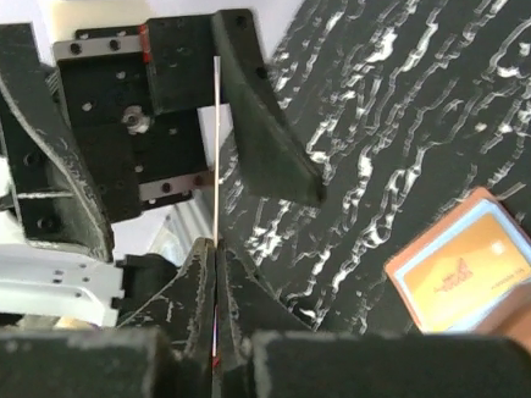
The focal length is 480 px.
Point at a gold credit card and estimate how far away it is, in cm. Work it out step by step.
Pixel: (480, 264)
Edge pixels: (416, 309), (511, 242)
Size in the image = √((511 - 416)² + (309 - 242)²) = 116 px
Physical size ≈ 8.5 cm
Depth = focal length · physical size / size in the image = 480 · 8.5 / 116 = 35.2 cm
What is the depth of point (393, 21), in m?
0.522
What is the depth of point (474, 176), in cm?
37.7
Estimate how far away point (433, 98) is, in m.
0.437
